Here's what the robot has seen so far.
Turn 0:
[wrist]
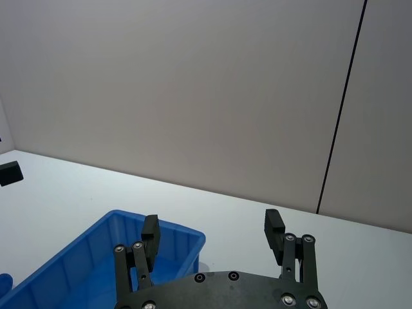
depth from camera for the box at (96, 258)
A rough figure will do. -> about 16 in
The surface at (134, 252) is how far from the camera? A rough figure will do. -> about 5 in
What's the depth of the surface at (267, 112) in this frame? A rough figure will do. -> about 21 in
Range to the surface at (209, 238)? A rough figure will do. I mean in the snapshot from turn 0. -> about 19 in
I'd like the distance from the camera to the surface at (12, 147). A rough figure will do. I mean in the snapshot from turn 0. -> about 34 in
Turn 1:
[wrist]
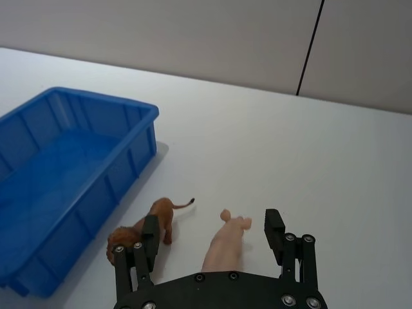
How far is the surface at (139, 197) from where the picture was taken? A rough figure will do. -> about 12 in
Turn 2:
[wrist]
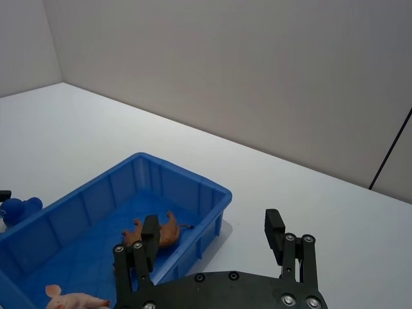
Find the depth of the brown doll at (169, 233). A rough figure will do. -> about 13 in
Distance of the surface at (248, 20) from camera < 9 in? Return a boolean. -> false
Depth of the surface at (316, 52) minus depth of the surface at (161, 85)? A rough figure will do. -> about -9 in
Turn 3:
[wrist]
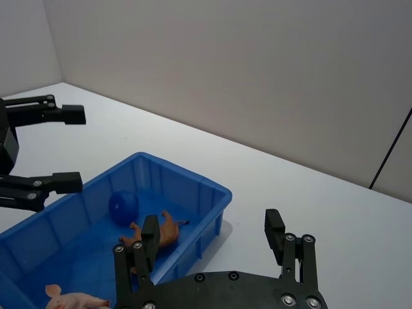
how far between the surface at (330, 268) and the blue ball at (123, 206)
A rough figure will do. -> about 12 in
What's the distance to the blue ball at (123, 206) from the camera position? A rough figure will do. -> about 14 in
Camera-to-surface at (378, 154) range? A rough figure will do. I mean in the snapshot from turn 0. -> about 19 in
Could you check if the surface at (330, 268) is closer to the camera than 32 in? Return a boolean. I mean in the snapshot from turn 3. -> true
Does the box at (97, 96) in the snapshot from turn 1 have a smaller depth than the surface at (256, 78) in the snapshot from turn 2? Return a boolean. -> true
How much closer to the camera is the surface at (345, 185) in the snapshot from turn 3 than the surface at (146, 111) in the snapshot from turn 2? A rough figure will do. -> 9 in
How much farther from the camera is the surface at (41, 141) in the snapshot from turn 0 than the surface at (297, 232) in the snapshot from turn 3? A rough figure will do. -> 17 in
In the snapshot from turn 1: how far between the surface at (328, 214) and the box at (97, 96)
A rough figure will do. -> about 13 in
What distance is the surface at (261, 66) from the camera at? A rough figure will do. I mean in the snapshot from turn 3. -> about 19 in
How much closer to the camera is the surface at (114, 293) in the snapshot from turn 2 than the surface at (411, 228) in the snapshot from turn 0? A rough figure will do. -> 9 in
